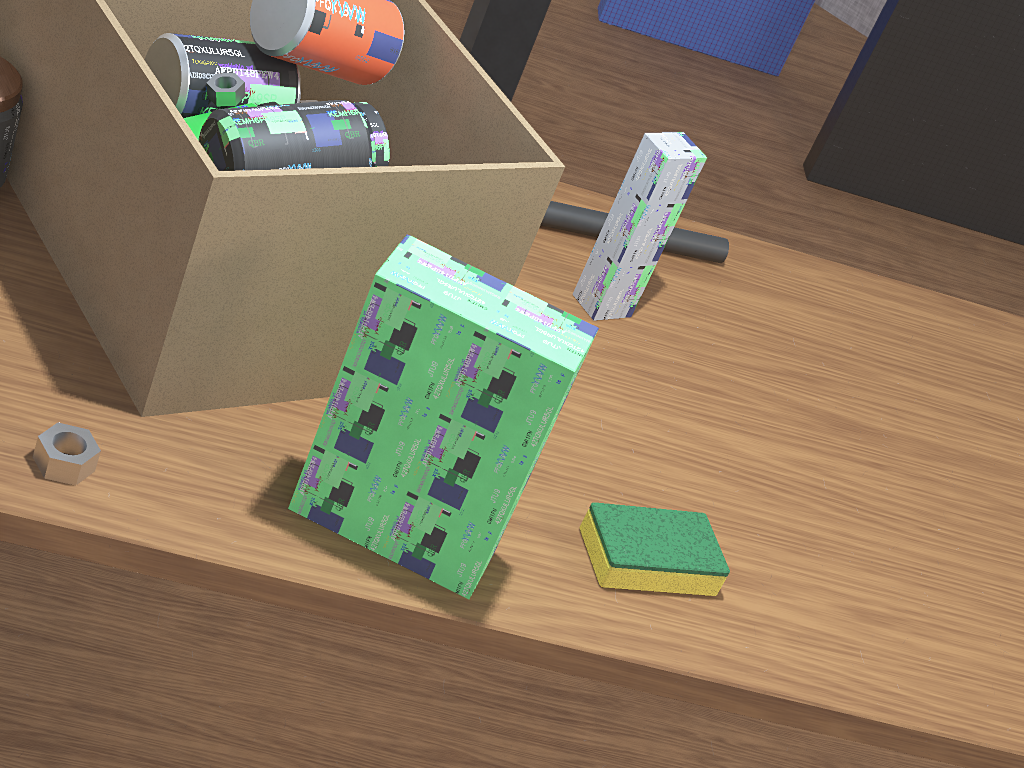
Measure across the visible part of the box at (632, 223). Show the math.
Real span ~ 5.7 cm
Opposite edges: (609, 213), (667, 239)
Apparent span = sqrt((667 - 609)**2 + (239 - 213)**2) = 64 px
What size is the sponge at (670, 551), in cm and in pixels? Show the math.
Real span ~ 10.9 cm
Opposite edges: (585, 543), (723, 556)
Apparent span = sqrt((723 - 585)**2 + (556 - 543)**2) = 139 px
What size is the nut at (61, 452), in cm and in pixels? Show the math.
Real span ~ 4.4 cm
Opposite edges: (35, 446), (97, 461)
Apparent span = sqrt((97 - 35)**2 + (461 - 446)**2) = 64 px
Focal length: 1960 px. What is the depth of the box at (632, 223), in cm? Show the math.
Depth = focal length * real span / apparent span = 1960 * 5.7 / 64 = 174.6 cm
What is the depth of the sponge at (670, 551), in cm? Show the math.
Depth = focal length * real span / apparent span = 1960 * 10.9 / 139 = 153.7 cm
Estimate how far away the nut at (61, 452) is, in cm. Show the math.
Depth = focal length * real span / apparent span = 1960 * 4.4 / 64 = 134.8 cm
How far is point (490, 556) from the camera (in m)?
1.428
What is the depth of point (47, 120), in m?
1.551
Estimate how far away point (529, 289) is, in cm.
176.7
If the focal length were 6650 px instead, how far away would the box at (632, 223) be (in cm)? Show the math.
Depth = focal length * real span / apparent span = 6650 * 5.7 / 64 = 592.3 cm
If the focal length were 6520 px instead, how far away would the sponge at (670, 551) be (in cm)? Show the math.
Depth = focal length * real span / apparent span = 6520 * 10.9 / 139 = 511.3 cm
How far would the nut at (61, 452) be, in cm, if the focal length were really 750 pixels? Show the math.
Depth = focal length * real span / apparent span = 750 * 4.4 / 64 = 51.6 cm
